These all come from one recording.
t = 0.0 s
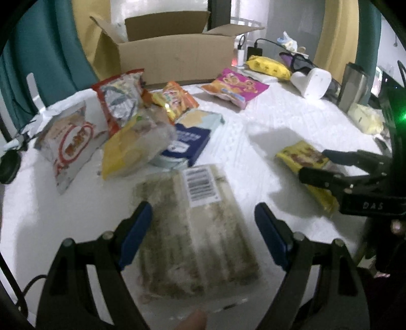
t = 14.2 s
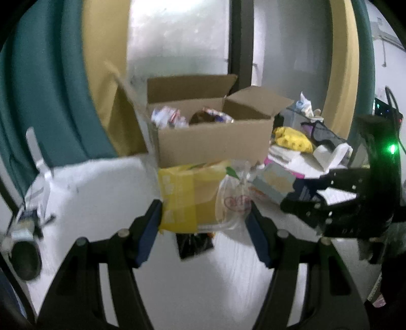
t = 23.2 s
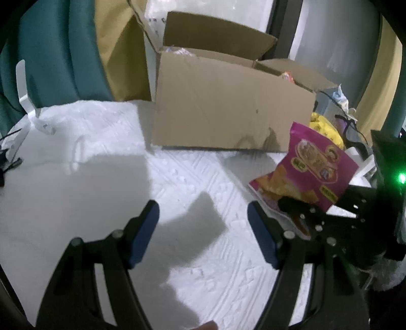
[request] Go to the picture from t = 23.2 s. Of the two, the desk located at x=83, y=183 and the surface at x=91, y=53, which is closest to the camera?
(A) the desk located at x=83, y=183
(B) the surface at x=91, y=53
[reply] (A) the desk located at x=83, y=183
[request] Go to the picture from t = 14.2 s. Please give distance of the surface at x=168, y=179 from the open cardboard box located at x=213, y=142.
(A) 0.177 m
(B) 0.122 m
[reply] (A) 0.177 m
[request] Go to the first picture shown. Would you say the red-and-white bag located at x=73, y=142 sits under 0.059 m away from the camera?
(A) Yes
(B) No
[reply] (B) No
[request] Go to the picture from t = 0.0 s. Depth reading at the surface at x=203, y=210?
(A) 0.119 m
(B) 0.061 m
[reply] (A) 0.119 m
